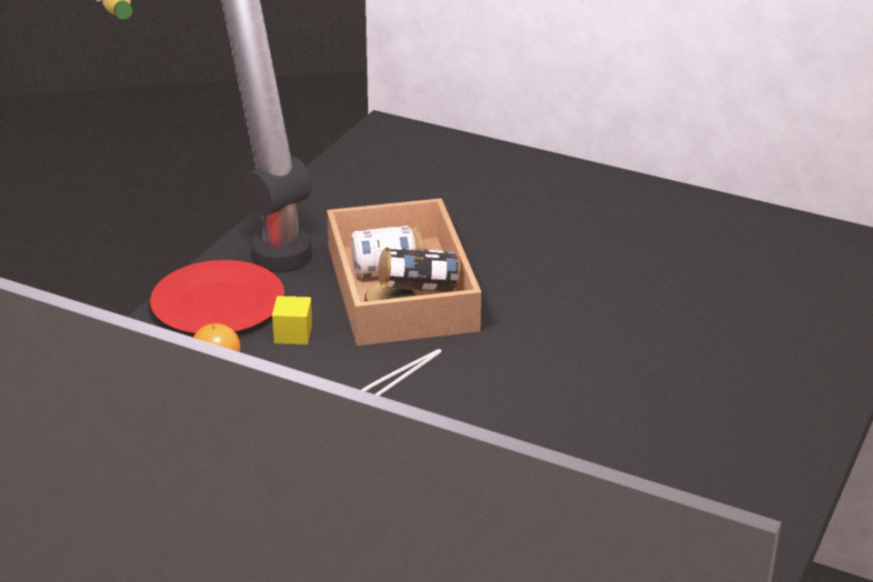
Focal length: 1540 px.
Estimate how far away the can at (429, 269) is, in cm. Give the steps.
True size ≈ 13.1 cm
Endpoints: (378, 266), (459, 272)
Size in pixels = √((459 - 378)² + (272 - 266)²) = 81 px
Depth = focal length · true size / size in pixels = 1540 · 13.1 / 81 = 249.1 cm
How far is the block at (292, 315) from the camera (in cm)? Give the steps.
True size ≈ 7.2 cm
Endpoints: (292, 297), (292, 343)
Size in pixels = 343 - 297 = 46 px
Depth = focal length · true size / size in pixels = 1540 · 7.2 / 46 = 241.0 cm
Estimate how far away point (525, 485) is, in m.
1.728
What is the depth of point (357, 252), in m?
2.540
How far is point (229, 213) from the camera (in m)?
4.349
